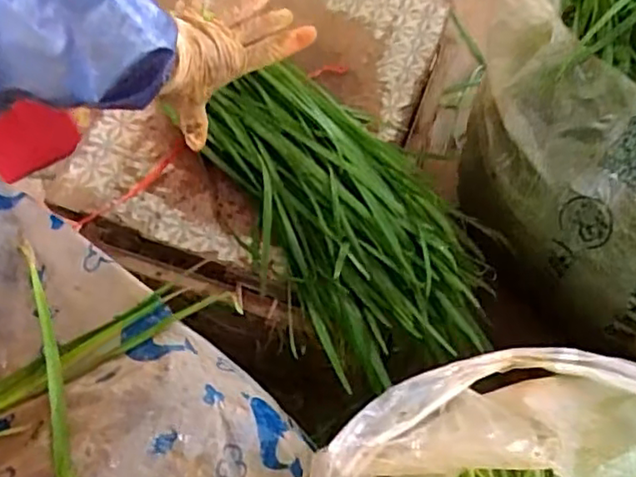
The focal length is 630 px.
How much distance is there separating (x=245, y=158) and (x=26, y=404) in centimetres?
29.5

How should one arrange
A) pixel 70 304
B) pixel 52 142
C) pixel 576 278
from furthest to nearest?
pixel 52 142
pixel 576 278
pixel 70 304

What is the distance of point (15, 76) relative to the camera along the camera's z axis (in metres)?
0.372

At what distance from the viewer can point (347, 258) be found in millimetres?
547

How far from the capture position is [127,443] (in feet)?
1.099

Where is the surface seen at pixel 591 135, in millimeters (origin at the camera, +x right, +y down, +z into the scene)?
(219, -82, 501)

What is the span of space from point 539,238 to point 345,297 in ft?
0.601

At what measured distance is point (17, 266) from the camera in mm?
431

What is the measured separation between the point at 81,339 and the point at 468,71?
0.799 m

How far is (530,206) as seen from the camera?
1.869ft

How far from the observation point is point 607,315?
554 mm

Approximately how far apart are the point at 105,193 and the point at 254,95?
17.7cm

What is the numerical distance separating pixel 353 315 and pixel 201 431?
0.802 feet

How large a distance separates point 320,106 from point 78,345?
0.325 metres

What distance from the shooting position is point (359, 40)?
711 millimetres

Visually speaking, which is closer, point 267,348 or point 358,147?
point 358,147

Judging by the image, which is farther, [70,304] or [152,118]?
[152,118]

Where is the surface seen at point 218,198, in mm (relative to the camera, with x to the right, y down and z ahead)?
(-97, -39, 613)

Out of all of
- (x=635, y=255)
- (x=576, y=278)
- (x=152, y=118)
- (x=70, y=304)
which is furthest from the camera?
(x=152, y=118)

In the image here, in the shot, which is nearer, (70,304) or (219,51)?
(70,304)

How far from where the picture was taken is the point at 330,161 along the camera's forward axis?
0.569 metres

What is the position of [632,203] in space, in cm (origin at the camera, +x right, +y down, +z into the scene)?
(23.9, -2.6, 47.7)

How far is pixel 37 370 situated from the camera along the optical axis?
15.80 inches
